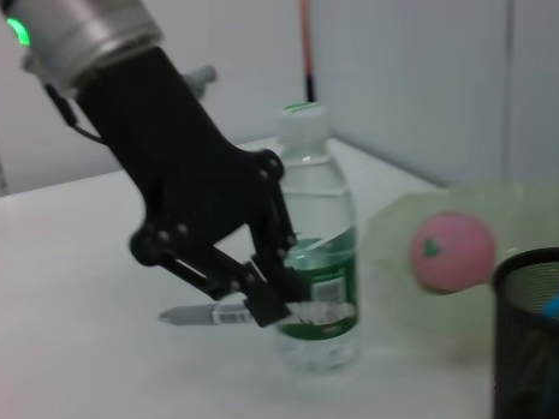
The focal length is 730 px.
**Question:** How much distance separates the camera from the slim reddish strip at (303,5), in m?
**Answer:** Roughly 0.981 m from the viewpoint.

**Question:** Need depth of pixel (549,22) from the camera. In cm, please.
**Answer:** Roughly 59.2 cm.

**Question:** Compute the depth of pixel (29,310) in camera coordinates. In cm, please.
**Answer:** About 62.4 cm.

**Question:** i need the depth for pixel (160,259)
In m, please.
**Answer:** It's roughly 0.370 m from the lens.

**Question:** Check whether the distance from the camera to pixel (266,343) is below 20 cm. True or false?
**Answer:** false

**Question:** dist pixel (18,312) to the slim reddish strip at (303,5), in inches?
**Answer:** They're about 22.3 in apart.

